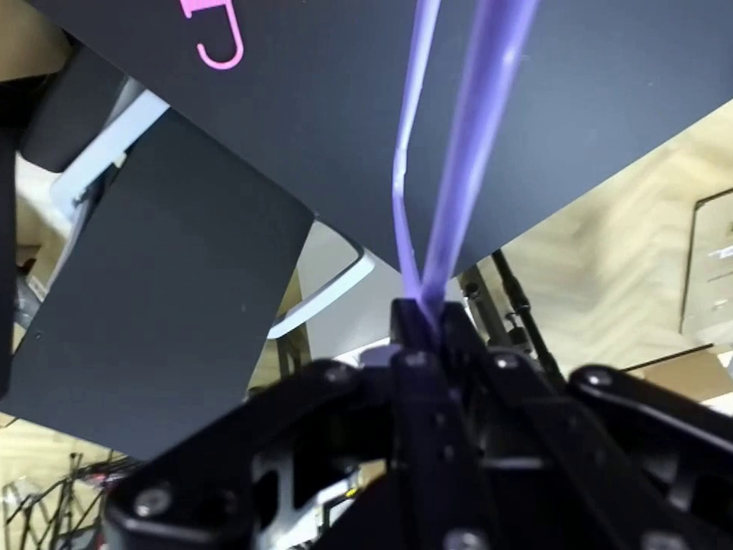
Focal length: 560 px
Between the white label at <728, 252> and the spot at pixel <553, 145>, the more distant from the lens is the white label at <728, 252>.
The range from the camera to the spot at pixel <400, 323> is 16 cm.
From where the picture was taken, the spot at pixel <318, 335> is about 159 cm away.
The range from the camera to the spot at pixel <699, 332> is 291 cm.
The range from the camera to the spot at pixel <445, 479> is 8 cm.
